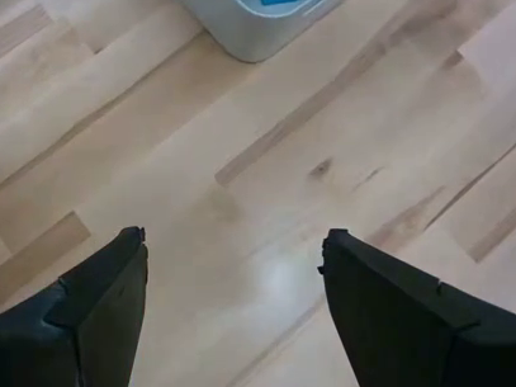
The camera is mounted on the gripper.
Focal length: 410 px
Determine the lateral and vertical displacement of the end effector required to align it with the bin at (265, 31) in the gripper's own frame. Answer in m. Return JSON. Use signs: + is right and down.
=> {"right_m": 0.032, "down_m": -0.052}
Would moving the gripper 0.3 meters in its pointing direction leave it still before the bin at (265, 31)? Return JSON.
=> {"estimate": false}
